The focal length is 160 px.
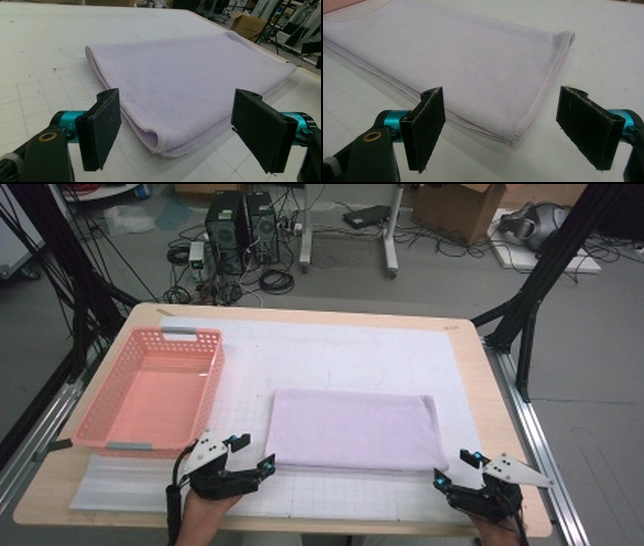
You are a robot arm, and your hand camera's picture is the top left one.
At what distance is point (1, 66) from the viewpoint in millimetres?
187

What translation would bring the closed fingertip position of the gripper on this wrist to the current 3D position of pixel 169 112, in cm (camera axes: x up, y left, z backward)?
(-1.6, 0.0, -6.4)

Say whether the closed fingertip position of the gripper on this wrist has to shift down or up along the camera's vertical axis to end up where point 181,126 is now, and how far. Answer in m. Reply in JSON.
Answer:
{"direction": "down", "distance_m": 0.028}

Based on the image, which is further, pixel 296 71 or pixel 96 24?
pixel 296 71

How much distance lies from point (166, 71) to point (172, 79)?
0.70 inches

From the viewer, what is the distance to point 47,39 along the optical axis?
0.252 metres

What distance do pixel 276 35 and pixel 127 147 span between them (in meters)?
3.560

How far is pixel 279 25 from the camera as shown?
9.653ft

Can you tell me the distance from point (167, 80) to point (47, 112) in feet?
0.456

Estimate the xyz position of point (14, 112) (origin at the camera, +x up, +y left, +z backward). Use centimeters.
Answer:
(-2.0, 13.2, -14.8)

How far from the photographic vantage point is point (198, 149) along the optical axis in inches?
6.44

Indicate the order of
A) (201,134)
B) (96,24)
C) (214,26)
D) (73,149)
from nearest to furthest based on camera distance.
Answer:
(73,149) < (201,134) < (96,24) < (214,26)

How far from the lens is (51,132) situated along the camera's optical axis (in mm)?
63

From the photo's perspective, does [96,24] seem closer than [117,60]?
No

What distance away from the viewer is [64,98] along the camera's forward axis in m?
0.173

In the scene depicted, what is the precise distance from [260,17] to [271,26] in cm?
84.8

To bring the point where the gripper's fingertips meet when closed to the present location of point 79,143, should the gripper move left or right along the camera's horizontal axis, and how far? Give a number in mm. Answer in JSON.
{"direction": "left", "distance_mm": 44}

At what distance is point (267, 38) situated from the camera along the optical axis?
271.2 centimetres

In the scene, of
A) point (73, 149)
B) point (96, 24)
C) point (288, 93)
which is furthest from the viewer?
point (96, 24)

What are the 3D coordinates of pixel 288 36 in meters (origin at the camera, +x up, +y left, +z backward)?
(0.924, -2.186, -2.780)

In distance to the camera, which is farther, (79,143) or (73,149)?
(73,149)

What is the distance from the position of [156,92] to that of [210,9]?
12.207ft

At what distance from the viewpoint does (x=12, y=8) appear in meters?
0.305

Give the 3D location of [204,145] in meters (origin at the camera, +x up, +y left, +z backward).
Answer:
(-0.055, -0.045, -0.168)

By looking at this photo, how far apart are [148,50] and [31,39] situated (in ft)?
0.571

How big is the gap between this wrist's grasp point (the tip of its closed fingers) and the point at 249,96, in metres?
0.046

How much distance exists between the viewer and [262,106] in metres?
0.076
